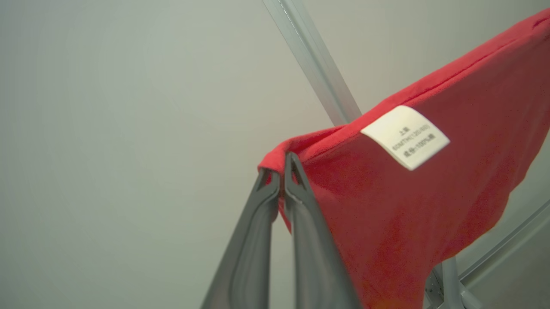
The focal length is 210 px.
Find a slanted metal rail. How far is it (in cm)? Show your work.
Location: (316, 65)
Opposite edges: (299, 65), (327, 49)
Size in the image = sqrt((327 - 299)^2 + (65 - 49)^2) = 32 px
Physical size ≈ 5.8 cm
Distance from the camera = focal length * physical size / size in the image = 210 * 5.8 / 32 = 38.1 cm
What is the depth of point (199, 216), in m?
0.363
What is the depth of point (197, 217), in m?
0.362
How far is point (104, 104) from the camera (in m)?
0.305
